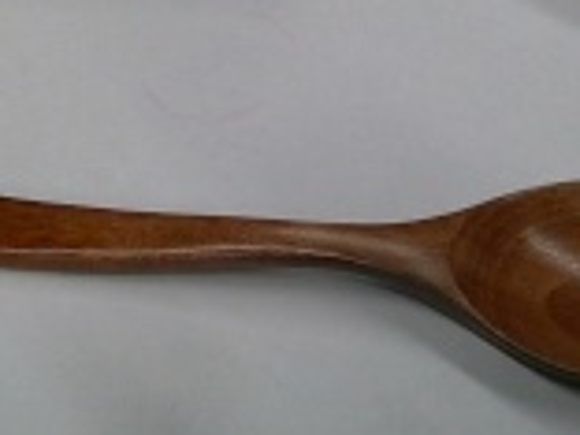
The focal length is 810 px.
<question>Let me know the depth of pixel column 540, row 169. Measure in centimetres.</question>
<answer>17.0</answer>
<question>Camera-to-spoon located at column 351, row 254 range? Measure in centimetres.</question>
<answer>15.2</answer>
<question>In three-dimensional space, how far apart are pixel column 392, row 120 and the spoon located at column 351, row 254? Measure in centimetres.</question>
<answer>4.3</answer>
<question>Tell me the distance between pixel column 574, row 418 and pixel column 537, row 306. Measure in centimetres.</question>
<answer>1.9</answer>
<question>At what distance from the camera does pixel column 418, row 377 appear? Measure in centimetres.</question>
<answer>14.6</answer>
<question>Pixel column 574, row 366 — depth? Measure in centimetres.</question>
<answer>13.7</answer>
